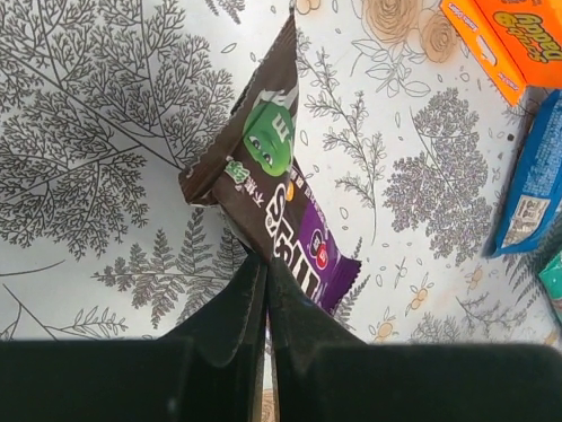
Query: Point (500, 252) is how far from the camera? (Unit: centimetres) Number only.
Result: 32.9
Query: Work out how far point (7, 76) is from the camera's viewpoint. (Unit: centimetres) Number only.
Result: 14.4
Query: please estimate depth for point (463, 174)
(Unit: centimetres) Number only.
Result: 29.1
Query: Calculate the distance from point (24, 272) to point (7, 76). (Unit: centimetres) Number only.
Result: 7.2
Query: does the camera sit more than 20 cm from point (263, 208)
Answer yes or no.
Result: no
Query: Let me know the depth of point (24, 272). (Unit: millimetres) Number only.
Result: 165
